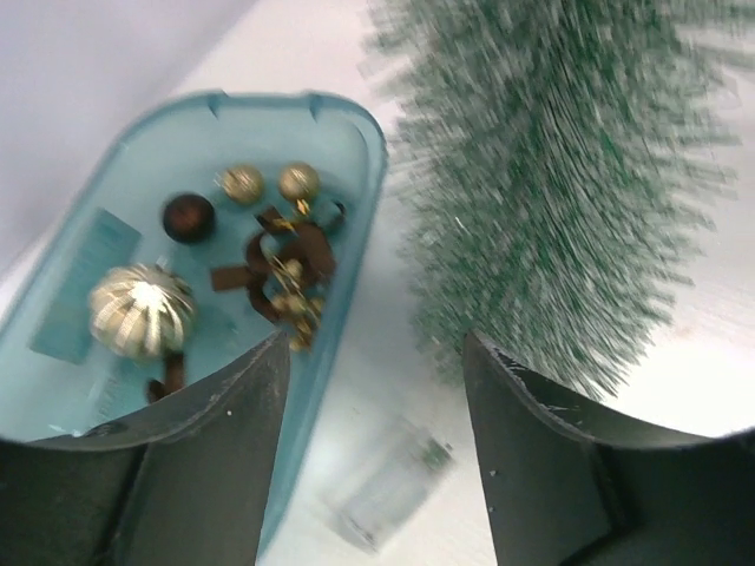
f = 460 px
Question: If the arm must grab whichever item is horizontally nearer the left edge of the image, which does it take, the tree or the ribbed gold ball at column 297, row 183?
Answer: the ribbed gold ball

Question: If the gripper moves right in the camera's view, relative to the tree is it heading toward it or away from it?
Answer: toward it

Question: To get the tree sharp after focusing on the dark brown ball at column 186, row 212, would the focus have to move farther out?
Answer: no

